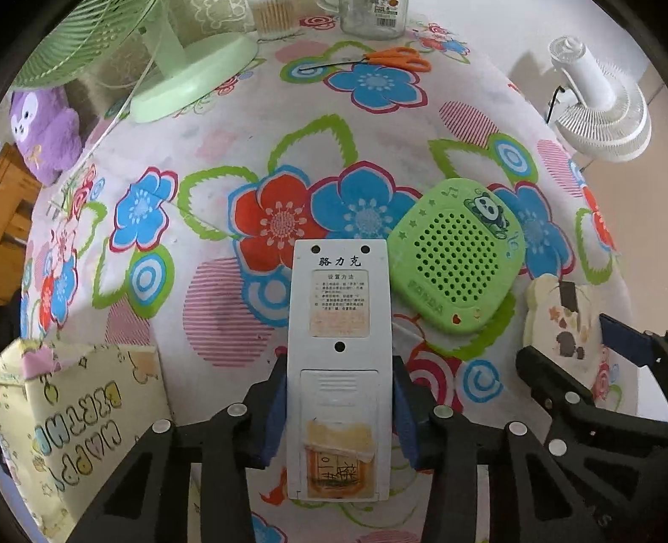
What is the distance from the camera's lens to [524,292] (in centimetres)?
12.8

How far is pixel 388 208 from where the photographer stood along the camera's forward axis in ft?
0.481

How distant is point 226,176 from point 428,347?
0.166 m

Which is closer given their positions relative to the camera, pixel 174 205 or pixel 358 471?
pixel 358 471

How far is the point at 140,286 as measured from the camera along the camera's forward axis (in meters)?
0.144

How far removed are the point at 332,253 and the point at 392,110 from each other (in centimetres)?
13.6

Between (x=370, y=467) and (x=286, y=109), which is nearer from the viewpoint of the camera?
(x=370, y=467)

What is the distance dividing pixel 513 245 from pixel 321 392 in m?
0.134

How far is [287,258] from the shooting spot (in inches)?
5.60

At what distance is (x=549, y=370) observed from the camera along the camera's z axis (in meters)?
0.080

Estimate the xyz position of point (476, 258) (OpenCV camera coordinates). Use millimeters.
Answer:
(78, -9, 128)

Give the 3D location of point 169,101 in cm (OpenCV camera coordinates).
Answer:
(-17.0, -18.2, 18.7)

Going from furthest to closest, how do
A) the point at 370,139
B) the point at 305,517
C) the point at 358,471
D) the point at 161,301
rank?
the point at 370,139, the point at 161,301, the point at 305,517, the point at 358,471

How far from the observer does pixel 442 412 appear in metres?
0.071

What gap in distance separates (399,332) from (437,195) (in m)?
0.081

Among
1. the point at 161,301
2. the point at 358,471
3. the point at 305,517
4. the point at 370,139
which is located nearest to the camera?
the point at 358,471

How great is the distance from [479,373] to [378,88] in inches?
8.77

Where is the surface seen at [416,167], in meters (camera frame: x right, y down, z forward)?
(0.053, -0.068, 0.154)

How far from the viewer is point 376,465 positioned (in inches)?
3.19

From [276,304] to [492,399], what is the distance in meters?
0.134

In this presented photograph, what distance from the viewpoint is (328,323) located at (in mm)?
106

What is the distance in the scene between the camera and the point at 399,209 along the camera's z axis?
146 millimetres

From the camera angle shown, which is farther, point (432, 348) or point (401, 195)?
point (401, 195)
